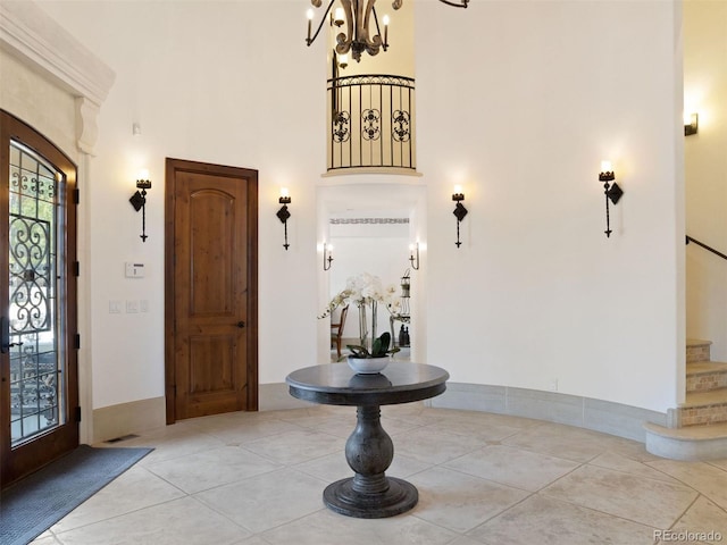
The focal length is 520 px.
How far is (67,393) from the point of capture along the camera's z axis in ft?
13.8

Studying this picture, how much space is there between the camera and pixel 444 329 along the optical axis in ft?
19.2

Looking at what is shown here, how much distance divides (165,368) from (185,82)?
2897mm

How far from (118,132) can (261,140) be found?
1.49 m

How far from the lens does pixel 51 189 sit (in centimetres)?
408

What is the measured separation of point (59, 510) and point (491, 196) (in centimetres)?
465

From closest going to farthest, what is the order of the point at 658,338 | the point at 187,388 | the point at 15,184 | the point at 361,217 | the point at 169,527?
the point at 169,527 → the point at 15,184 → the point at 658,338 → the point at 187,388 → the point at 361,217

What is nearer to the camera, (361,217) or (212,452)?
(212,452)

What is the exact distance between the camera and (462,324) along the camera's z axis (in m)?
5.75

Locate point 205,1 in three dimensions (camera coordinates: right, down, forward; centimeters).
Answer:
(-165, -283, 541)

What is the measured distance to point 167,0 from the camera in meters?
5.16

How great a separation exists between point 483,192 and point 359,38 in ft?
9.90

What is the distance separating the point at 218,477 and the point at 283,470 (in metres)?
0.46

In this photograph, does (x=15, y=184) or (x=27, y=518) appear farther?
(x=15, y=184)

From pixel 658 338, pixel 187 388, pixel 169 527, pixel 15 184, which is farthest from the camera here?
pixel 187 388

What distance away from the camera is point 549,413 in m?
5.16

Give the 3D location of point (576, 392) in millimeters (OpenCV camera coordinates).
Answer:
(2048, 1153, 4980)

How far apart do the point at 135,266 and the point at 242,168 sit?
5.08 ft

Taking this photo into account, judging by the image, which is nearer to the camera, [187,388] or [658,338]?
[658,338]

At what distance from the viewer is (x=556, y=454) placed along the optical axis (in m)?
4.11

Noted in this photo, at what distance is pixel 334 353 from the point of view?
10320 mm

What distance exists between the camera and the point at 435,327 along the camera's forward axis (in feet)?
19.3

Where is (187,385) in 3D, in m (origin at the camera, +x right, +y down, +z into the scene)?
(-1.80, 1.16, 5.30)
